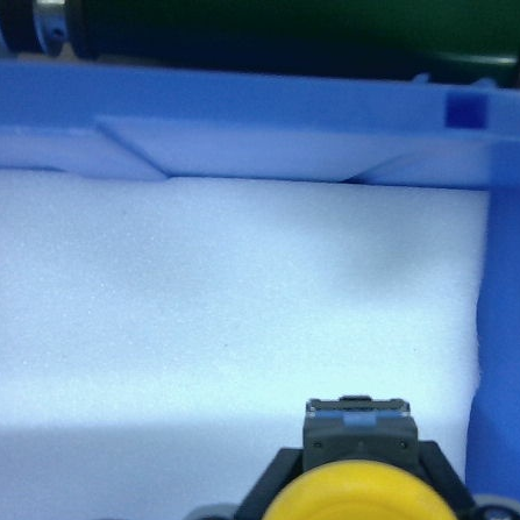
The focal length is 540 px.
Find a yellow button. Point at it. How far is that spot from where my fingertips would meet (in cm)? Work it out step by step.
Where the fingertips would meet: pixel (353, 474), depth ≈ 16.0 cm
Yellow button: pixel (354, 508), depth ≈ 10.2 cm
Ahead = object depth - fingertip depth = 10.2 - 16.0 = -5.8 cm
Right of the fingertips ≈ -0.4 cm
Down from the fingertips ≈ -1.4 cm
Total distance = sqrt(ahead^2 + right^2 + down^2) = sqrt((-5.8)^2 + (-0.4)^2 + (-1.4)^2) = 6.0 cm
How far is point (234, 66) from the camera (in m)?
0.188
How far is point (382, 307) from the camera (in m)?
0.239
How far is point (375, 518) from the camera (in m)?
0.101
